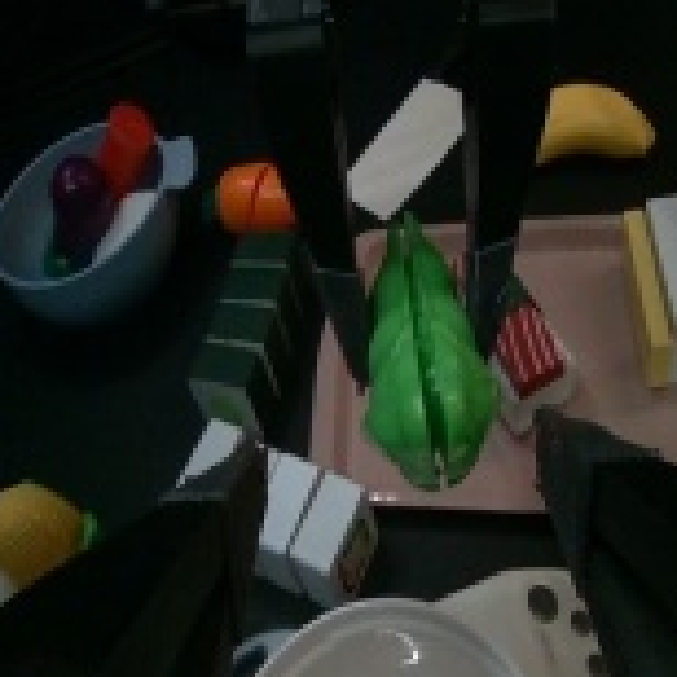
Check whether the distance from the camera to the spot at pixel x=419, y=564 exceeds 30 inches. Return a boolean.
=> false
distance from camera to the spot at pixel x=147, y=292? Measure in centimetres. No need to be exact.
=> It's roughly 46 centimetres from the lens.
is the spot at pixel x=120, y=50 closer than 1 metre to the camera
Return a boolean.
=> true
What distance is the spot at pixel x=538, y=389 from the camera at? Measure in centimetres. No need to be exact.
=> About 33 centimetres.
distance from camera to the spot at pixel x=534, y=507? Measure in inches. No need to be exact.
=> Somewhere near 13 inches.
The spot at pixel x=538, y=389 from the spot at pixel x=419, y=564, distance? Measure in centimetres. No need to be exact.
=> About 9 centimetres apart.
